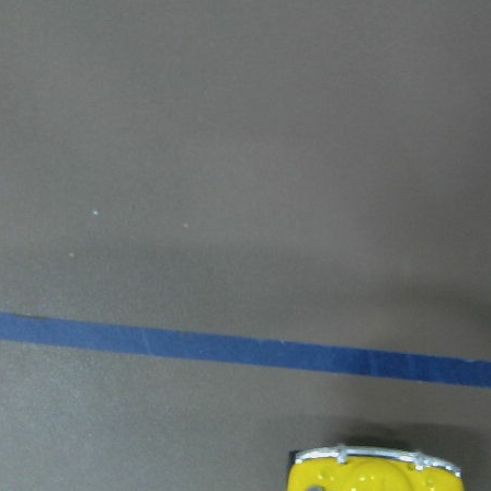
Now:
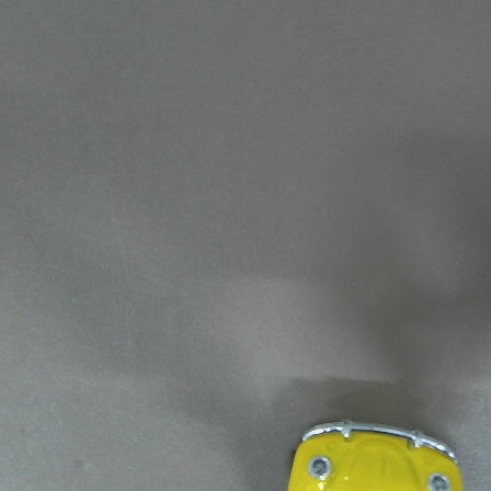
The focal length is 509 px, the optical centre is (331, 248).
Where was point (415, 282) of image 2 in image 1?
out of view
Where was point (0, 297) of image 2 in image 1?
out of view
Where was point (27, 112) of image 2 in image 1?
out of view
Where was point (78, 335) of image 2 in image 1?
out of view
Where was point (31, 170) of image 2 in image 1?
out of view
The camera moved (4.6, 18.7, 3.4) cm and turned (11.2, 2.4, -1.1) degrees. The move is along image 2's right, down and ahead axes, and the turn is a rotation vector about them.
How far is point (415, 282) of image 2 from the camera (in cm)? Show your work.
Same point in image 1: out of view, so can't triangulate
Depth by eye ≈ 14.2 cm
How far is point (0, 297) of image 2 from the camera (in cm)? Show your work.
Same point in image 1: out of view, so can't triangulate
Depth by eye ≈ 14.3 cm
